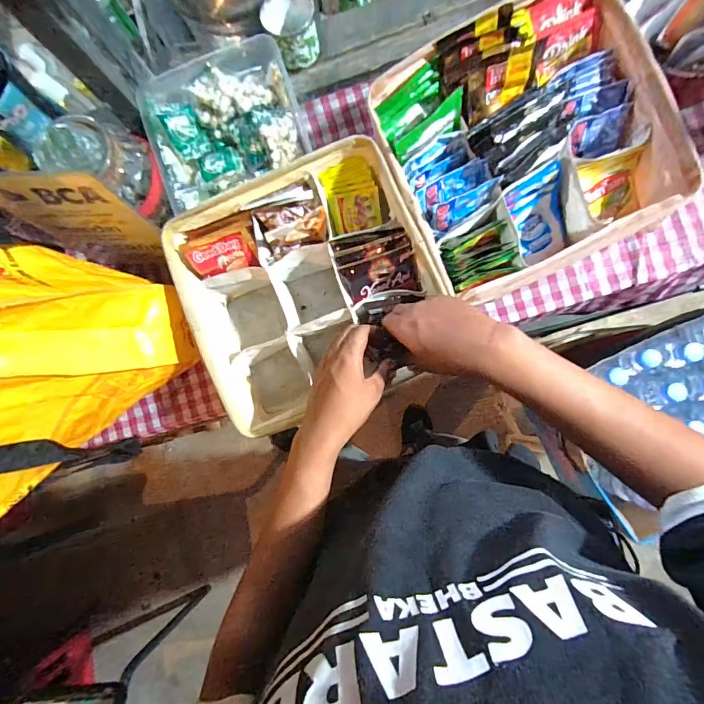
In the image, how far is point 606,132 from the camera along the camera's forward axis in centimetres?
43.7

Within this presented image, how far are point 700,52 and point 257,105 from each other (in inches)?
20.28

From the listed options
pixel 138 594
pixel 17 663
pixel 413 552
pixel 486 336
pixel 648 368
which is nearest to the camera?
pixel 413 552

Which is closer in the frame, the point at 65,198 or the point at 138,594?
the point at 65,198

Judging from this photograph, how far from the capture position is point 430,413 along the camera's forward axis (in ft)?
4.31

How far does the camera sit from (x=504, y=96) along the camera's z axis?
435 millimetres

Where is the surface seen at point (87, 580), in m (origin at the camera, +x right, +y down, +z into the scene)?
(-0.856, 0.738, 1.238)

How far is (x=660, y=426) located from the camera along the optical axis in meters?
0.30

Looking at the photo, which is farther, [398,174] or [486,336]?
[398,174]

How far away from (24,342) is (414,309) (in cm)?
36.5

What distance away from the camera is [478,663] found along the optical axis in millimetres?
185

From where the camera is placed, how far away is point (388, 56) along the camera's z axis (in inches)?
20.74

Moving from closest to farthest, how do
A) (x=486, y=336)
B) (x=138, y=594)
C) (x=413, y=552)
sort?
(x=413, y=552) → (x=486, y=336) → (x=138, y=594)

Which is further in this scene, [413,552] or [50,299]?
[50,299]

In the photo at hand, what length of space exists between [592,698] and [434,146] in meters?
0.49

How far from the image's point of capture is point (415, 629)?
0.690 ft

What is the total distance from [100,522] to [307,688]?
1.43 meters

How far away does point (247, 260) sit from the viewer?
1.584 ft

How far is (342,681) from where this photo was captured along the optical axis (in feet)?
0.62

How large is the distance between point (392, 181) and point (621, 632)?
0.42m

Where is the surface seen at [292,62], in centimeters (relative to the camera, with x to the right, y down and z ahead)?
(-8.1, -39.5, 52.2)

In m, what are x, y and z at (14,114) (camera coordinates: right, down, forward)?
(-0.408, -0.287, 0.463)

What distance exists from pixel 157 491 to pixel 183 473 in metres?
0.12
